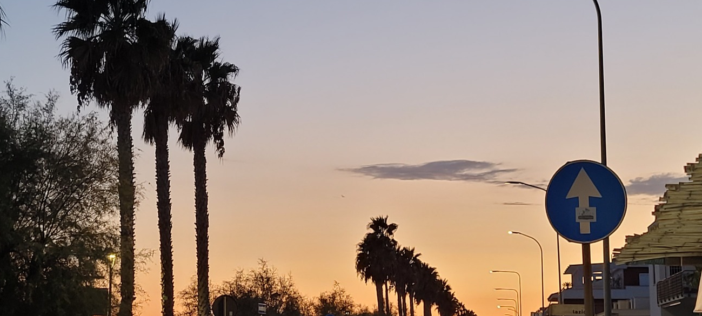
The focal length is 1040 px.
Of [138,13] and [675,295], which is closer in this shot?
[138,13]

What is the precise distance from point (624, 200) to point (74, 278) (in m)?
24.1

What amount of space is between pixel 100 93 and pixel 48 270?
823 centimetres

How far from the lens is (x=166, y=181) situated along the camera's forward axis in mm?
39093

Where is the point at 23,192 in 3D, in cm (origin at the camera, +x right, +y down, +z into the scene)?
(-989, 104, 3128)

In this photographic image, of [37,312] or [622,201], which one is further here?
[37,312]

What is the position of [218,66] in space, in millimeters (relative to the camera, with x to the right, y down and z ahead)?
(-5830, -4044, 45622)

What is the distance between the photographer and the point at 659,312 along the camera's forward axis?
57925 mm

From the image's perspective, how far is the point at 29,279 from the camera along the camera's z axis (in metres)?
30.3

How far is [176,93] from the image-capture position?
40.0m

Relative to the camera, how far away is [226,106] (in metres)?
45.7

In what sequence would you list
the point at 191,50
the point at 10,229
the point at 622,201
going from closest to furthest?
the point at 622,201, the point at 10,229, the point at 191,50

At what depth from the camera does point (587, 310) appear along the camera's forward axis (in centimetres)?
1202

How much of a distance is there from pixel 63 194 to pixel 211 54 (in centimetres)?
1370

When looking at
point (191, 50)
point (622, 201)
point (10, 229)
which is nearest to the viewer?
point (622, 201)

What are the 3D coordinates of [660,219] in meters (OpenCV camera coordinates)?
(2.12, 0.42, 7.14)

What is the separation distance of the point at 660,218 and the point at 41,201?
27.1 m

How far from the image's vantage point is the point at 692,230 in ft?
25.1

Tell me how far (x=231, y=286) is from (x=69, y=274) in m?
40.7

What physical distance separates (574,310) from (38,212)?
52.5 ft

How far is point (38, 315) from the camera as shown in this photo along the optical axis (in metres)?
30.8

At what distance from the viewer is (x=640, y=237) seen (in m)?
7.77

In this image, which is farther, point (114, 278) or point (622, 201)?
point (114, 278)
